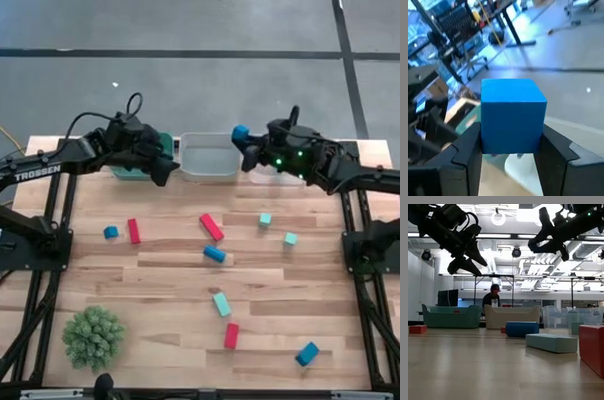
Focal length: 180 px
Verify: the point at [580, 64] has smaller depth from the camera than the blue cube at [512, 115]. Nope
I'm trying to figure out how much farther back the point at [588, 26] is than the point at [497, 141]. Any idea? Around 272.5 centimeters, I think.
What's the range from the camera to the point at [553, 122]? Its depth is about 36.9 centimeters.
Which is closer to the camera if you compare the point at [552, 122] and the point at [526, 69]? I'd say the point at [552, 122].
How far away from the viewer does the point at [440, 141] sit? Estimated at 27.8 centimeters.
